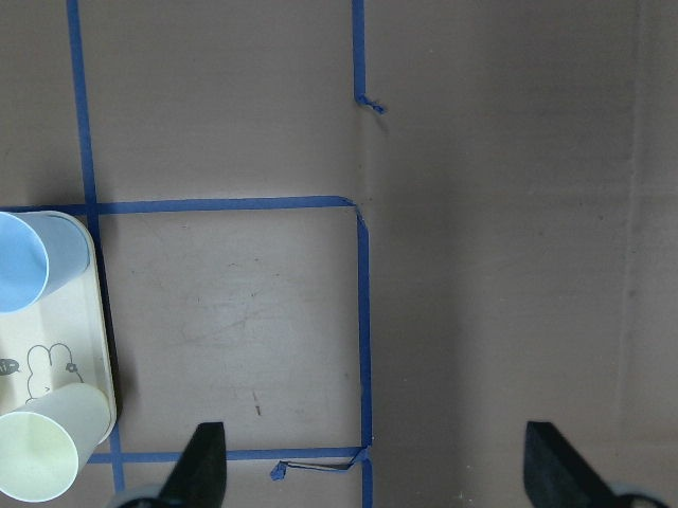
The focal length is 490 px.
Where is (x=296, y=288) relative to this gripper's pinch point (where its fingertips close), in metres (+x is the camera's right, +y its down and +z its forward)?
(-0.054, -0.028, 0.287)

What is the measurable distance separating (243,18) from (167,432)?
0.381m

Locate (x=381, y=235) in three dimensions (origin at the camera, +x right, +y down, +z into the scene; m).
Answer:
(0.036, -0.018, 0.441)

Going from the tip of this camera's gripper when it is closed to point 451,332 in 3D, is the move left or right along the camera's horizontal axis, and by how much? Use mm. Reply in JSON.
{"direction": "right", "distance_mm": 89}

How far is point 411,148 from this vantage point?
16.90 inches

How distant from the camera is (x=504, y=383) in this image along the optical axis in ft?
1.513

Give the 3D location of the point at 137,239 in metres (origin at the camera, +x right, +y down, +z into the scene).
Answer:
(-0.184, -0.015, 0.442)

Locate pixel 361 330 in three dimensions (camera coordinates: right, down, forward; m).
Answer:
(0.019, 0.069, 0.454)

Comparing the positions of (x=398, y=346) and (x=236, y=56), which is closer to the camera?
(x=236, y=56)

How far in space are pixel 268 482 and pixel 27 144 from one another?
14.97 inches

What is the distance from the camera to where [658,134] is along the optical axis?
0.428 meters

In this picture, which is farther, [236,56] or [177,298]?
[177,298]

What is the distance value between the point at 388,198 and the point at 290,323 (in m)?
0.144

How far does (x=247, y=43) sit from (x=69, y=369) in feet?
1.109

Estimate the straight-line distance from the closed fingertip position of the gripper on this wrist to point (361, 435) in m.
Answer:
0.329

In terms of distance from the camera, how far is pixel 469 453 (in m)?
0.471

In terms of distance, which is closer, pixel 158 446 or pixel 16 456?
pixel 16 456

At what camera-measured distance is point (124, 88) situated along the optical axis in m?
0.421

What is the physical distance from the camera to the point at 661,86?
42.2cm

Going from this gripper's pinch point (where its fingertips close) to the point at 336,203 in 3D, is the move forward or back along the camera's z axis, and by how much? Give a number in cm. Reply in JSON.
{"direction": "forward", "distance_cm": 27.6}

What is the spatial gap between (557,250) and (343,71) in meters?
0.247

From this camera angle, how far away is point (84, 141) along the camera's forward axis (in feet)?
1.405

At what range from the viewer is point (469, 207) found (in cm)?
43.7

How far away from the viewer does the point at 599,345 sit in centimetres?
45.6

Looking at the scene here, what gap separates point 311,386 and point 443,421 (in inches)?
5.09
